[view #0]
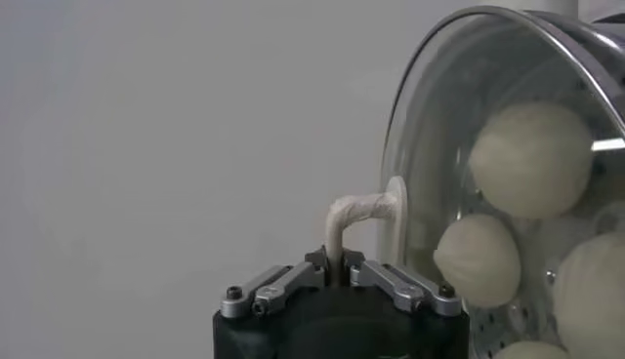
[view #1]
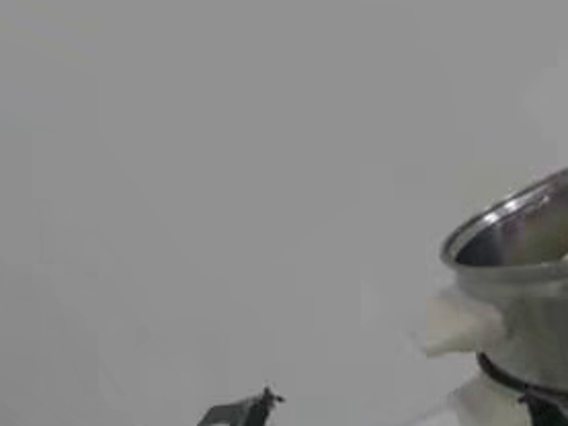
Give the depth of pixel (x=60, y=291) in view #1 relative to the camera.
Maybe 68.2 cm.
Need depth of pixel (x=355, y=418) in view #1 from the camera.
Its depth is about 70.5 cm.
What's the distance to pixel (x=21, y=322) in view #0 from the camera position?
Close to 46.3 cm.
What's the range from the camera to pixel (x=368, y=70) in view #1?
The depth is 66.0 cm.
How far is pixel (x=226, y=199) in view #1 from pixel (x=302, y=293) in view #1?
Approximately 12.1 cm.
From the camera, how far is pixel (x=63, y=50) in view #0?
44.3 cm from the camera.
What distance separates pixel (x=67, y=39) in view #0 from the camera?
The camera is 44.3 cm from pixel (x=67, y=39) in view #0.
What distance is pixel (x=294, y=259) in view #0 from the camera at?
Close to 48.7 cm.
